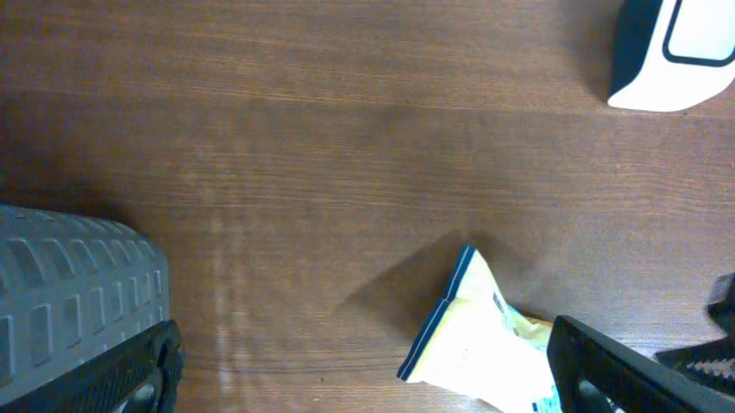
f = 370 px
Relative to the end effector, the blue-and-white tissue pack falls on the right.
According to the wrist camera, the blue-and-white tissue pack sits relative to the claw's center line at 19.1 cm down.
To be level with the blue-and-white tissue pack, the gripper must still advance 17.5 cm.
